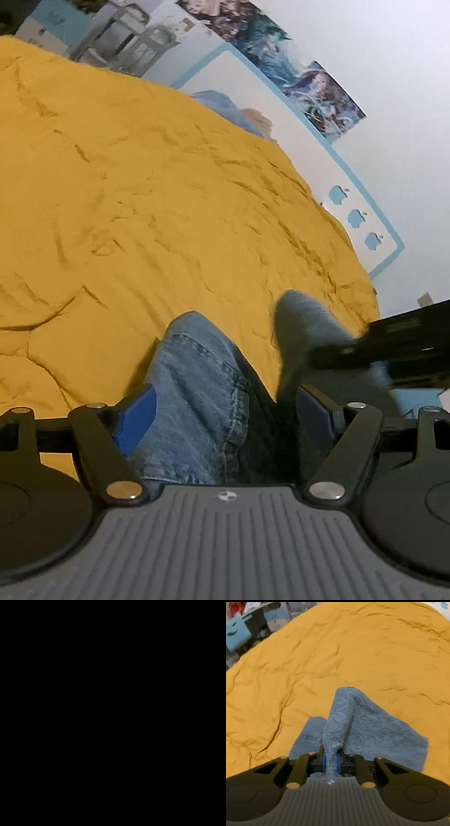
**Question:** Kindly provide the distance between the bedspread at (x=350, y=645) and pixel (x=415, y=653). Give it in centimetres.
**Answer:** Best guess: 32.0cm.

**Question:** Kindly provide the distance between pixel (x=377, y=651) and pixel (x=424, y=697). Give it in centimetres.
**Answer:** Best guess: 28.0cm.

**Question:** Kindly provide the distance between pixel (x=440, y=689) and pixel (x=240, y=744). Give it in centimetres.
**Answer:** Best guess: 75.7cm.

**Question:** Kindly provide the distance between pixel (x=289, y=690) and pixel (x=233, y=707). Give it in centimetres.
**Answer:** Best guess: 26.4cm.

